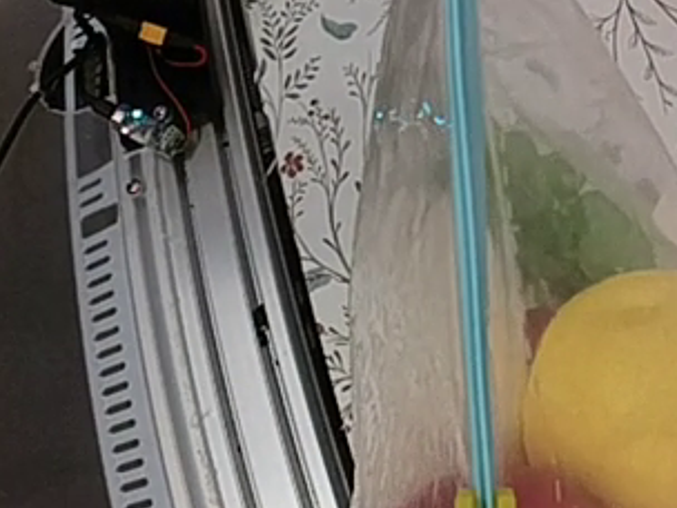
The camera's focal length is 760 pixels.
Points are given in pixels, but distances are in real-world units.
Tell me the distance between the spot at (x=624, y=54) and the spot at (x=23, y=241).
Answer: 38.8 centimeters
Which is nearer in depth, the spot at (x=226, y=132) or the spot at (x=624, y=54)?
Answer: the spot at (x=624, y=54)
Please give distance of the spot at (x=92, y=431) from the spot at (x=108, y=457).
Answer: 1.9 centimeters
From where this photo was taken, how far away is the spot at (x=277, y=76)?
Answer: 44.6 centimeters
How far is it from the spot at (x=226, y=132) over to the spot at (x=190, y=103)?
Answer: 3.2 centimeters
